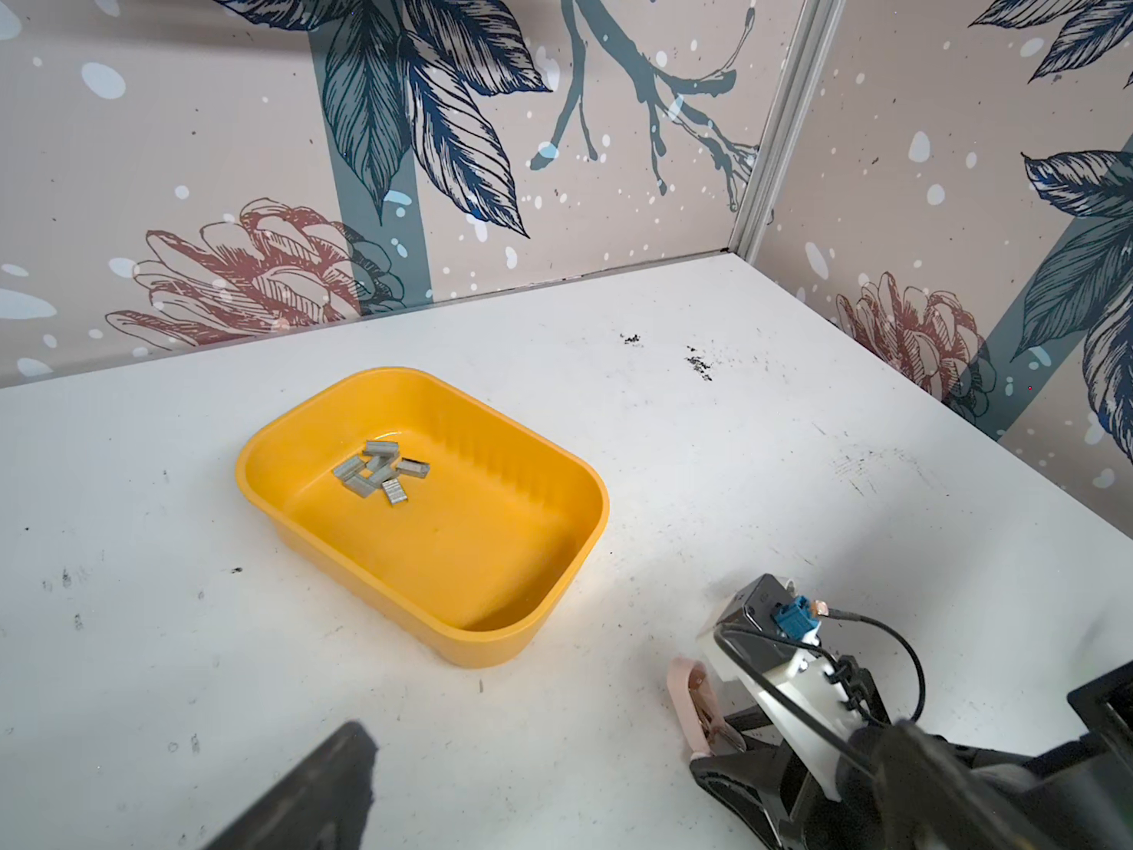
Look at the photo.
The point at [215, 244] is 2.9 inches above the table.
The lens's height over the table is 14.1 inches.
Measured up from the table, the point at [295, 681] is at 0.0 inches.
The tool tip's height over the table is 10.2 inches.
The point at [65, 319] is 0.9 inches above the table.
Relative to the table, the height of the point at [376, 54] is 8.9 inches.
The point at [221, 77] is 8.0 inches above the table.
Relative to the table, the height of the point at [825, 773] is 4.4 inches.
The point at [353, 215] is 3.4 inches above the table.
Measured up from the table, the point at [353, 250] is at 2.1 inches.
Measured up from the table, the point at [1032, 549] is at 0.0 inches.
